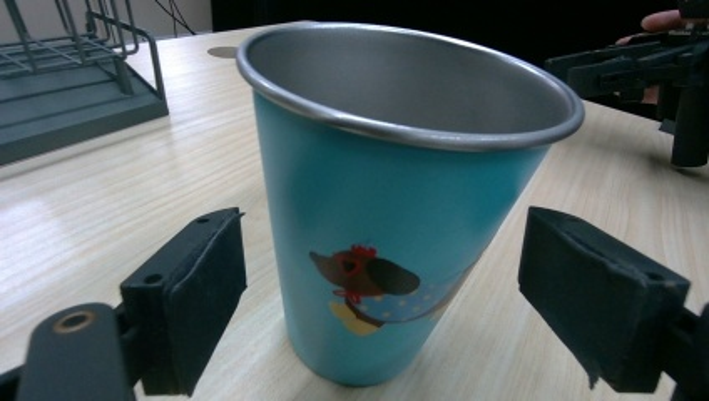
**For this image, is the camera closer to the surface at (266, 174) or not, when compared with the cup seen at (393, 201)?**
No

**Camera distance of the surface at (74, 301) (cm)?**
Roughly 15.1 cm

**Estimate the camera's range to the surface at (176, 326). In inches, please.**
Roughly 2.6 in

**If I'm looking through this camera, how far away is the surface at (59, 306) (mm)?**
Roughly 149 mm

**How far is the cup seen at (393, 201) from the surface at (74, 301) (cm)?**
Roughly 15.2 cm

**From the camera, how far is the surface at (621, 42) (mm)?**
Roughly 331 mm

